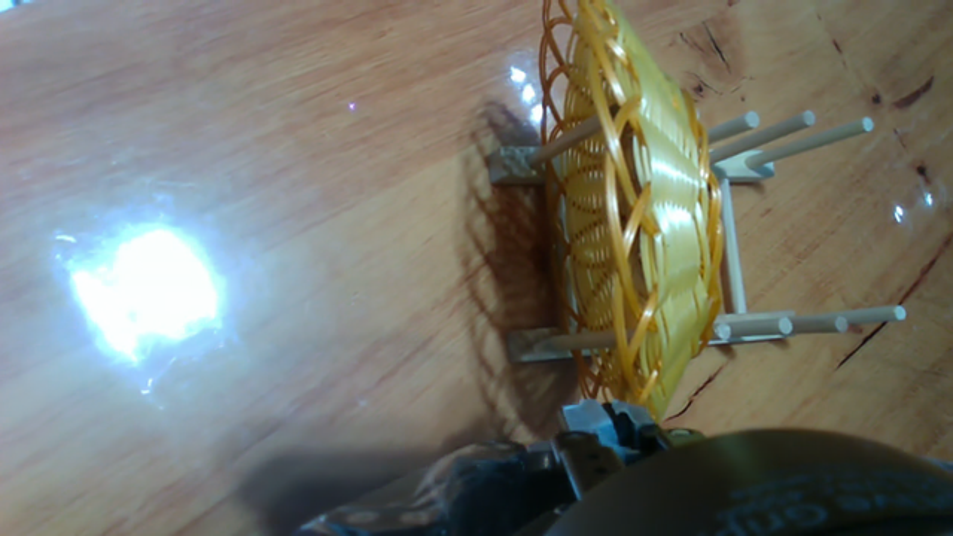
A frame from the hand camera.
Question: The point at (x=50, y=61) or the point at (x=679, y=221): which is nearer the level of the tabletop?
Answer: point at (x=50, y=61)

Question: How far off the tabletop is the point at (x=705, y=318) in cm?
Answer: 16.7

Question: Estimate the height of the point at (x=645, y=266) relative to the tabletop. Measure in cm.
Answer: 19.1

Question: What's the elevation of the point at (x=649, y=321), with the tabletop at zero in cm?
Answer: 19.0

